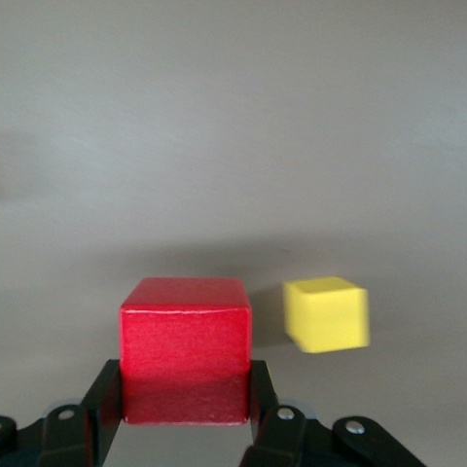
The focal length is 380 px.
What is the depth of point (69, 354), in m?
0.32
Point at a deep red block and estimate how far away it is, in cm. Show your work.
Pixel: (186, 340)
Opposite edges: (120, 351), (250, 351)
Span in pixels = 250 - 120 = 130 px
Actual span ≈ 4.8 cm
Distance from the camera = focal length × actual span / span in pixels = 380 × 4.8 / 130 = 14.0 cm
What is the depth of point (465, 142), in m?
0.33
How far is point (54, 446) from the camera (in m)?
0.10
